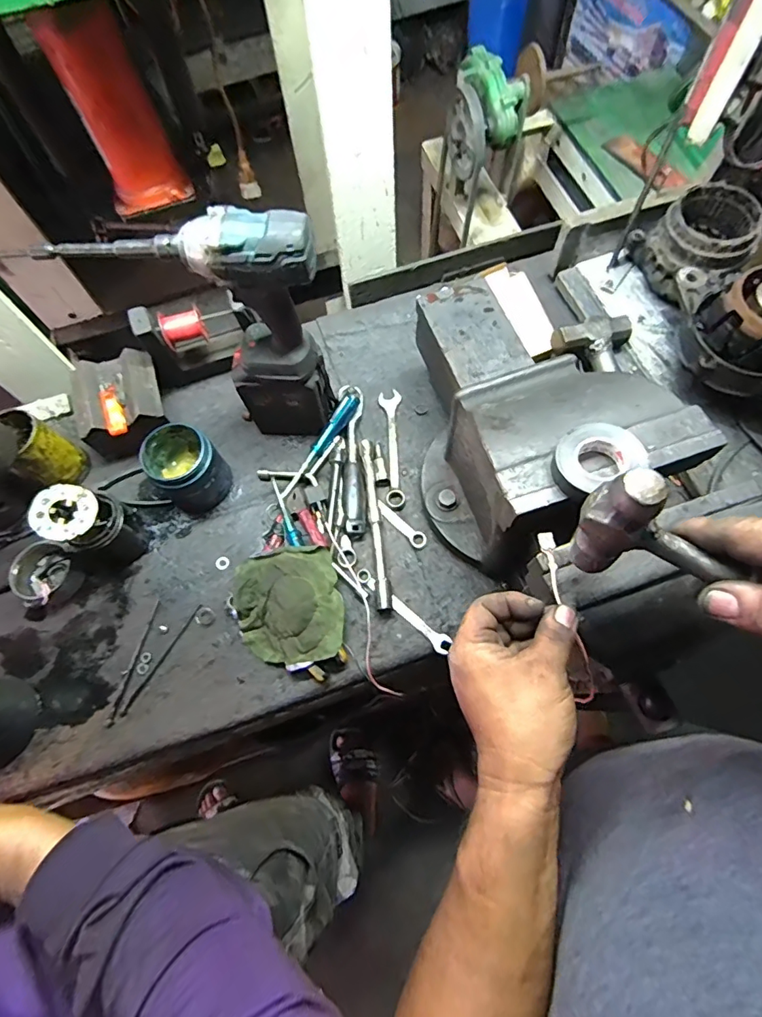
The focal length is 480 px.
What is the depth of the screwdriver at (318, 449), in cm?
71.5
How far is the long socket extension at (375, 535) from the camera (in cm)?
68.1
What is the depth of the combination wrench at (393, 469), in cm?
73.5
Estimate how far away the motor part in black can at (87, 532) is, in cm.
64.2
